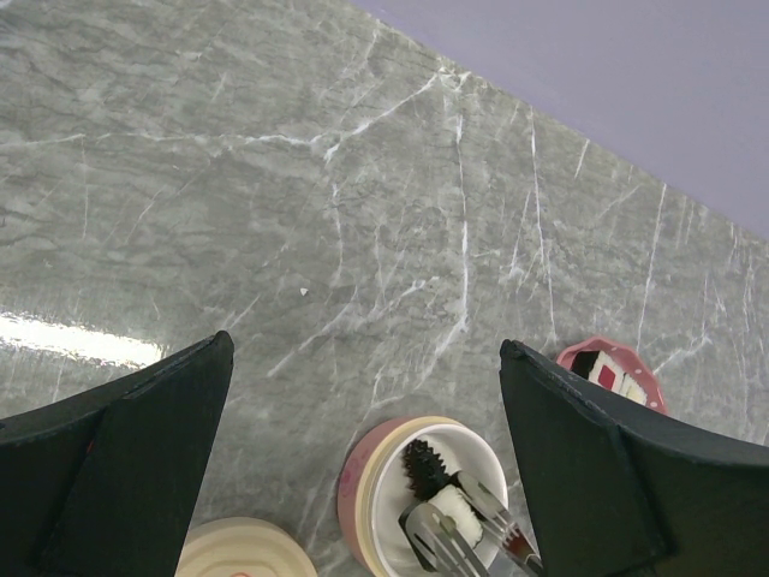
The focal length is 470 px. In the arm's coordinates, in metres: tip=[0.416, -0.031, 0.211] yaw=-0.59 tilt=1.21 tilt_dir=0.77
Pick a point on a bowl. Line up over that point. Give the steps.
Bowl: pixel (373, 498)
Spot straight below the gripper: (232, 385)
Offset right in the picture: about 0.083 m
Offset up in the picture: about -0.068 m
Picture right, in the arm's axes = (cos(yaw), sin(yaw)) = (cos(-0.59), sin(-0.59)) = (0.831, -0.556)
Picture up, in the arm's axes = (-sin(yaw), cos(yaw)) = (0.556, 0.831)
Move = offset right * picture right + offset up * picture up = 0.083 * (0.831, -0.556) + (-0.068) * (0.556, 0.831) = (0.031, -0.103) m
Target = tip + move = (0.416, -0.031) + (0.031, -0.103) = (0.447, -0.134) m
Length of the move = sqrt(0.031^2 + (-0.103)^2) = 0.108 m
Lined up before the move (within 0.02 m)? 0.108 >= 0.02, so no
